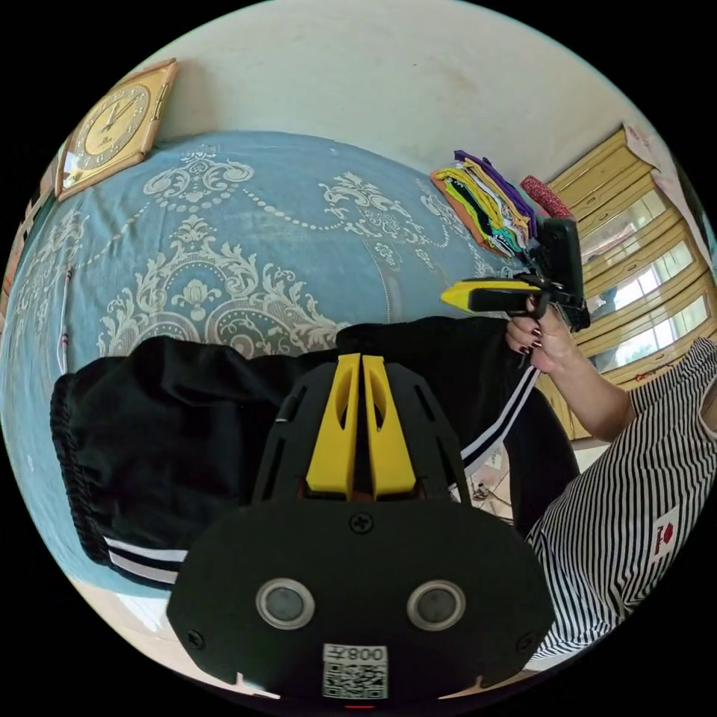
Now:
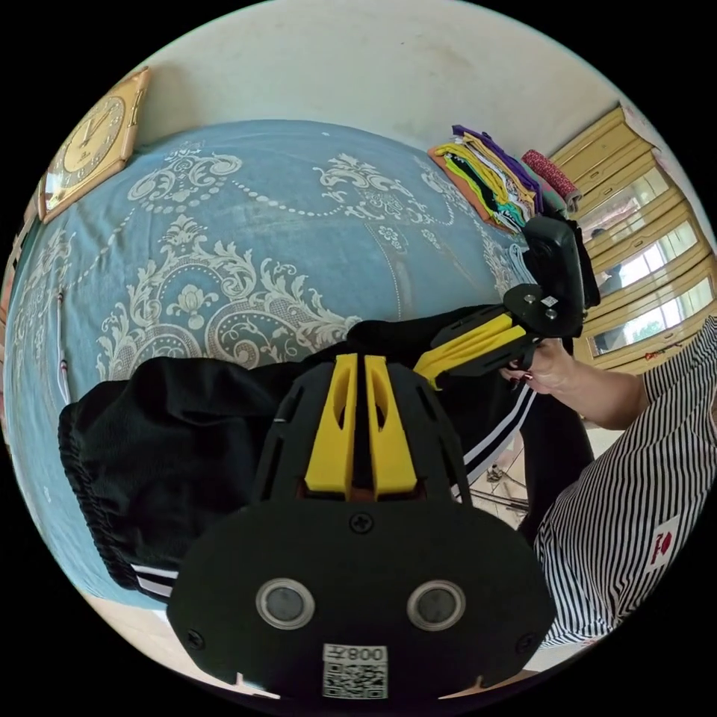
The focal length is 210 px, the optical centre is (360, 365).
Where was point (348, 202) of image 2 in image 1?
[348, 219]
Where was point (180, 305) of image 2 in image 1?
[184, 297]
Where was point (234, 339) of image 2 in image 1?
[232, 333]
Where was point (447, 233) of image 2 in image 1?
[441, 254]
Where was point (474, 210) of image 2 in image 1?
[469, 234]
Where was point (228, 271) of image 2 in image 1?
[232, 271]
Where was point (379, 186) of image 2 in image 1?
[379, 205]
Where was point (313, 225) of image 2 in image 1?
[314, 237]
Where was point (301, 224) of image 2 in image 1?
[303, 236]
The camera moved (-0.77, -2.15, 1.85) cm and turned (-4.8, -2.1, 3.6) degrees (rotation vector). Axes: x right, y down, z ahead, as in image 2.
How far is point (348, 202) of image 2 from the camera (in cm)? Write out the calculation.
Match in image 1: (348, 219)
Lens distortion: too large to triangulate
Estimated depth ≈ 37.8 cm
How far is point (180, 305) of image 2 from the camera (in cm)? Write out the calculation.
Match in image 1: (184, 297)
Lens distortion: too large to triangulate
Estimated depth ≈ 21.8 cm
